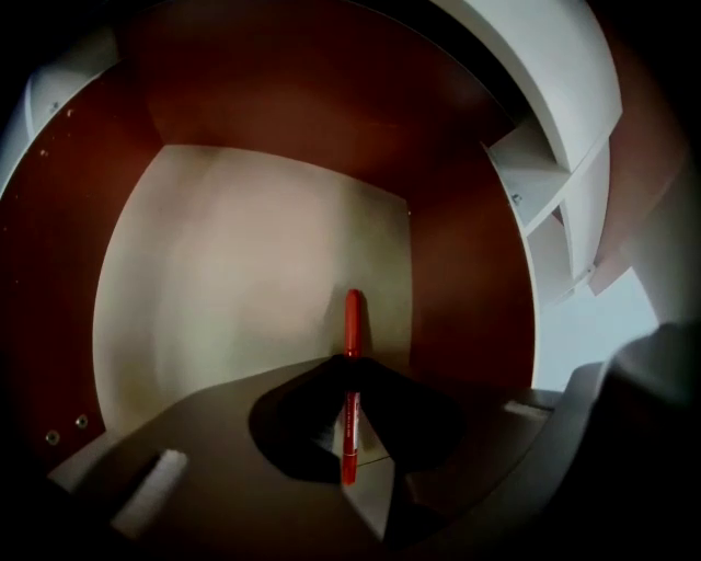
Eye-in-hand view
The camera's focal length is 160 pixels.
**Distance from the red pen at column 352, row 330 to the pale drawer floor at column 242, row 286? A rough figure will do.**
9 cm

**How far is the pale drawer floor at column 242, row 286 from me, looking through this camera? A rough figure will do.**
11 cm

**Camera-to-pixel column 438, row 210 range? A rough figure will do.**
13 cm

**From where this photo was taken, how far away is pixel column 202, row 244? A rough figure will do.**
10 cm

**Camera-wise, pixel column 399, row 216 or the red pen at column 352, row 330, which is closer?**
the red pen at column 352, row 330

